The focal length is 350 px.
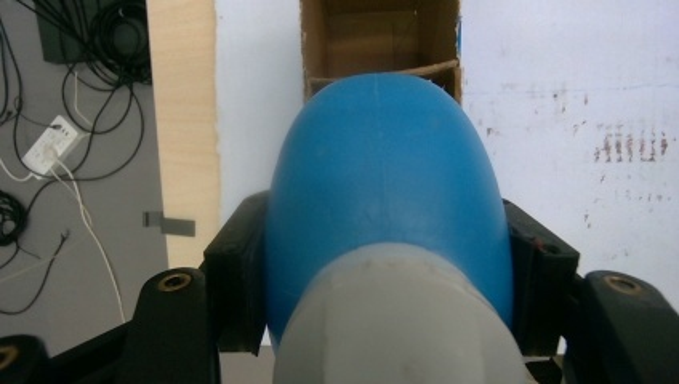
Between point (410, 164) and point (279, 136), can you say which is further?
point (279, 136)

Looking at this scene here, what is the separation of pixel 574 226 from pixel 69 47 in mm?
1390

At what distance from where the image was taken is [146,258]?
3.889 feet

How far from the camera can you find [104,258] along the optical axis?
1.200 metres

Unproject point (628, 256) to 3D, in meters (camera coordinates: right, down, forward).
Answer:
(0.325, 0.072, 0.388)

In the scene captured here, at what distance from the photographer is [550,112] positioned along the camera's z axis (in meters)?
0.373

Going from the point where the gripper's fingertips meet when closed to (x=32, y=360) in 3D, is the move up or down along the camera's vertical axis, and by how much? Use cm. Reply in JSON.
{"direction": "down", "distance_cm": 1.9}

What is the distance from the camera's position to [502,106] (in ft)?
1.233

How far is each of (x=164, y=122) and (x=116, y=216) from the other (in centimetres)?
94.3

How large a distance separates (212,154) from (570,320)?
0.405m

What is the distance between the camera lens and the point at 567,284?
0.243ft

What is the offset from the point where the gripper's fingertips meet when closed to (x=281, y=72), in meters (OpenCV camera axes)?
(-0.075, -0.141, 0.272)

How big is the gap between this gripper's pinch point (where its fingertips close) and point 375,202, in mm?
41

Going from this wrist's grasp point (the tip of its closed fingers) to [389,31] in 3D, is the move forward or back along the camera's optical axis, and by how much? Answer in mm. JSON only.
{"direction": "forward", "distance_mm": 251}

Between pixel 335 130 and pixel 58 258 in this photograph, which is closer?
pixel 335 130

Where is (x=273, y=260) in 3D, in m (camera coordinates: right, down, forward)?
(-0.015, 0.016, 0.080)

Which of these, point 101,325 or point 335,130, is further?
point 101,325

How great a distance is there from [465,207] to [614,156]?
40.4 cm

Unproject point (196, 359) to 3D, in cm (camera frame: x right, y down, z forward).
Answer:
(-2.2, 2.5, 5.2)

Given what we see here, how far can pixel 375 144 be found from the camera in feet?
0.258

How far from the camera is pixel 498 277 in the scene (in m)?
0.078

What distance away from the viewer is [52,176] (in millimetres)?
1161

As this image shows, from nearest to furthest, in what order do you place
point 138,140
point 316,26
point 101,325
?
point 316,26, point 138,140, point 101,325

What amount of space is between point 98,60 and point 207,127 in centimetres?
93.8

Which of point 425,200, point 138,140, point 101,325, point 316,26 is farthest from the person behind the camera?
point 101,325

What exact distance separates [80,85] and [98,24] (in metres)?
0.202

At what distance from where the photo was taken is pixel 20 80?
1121 millimetres
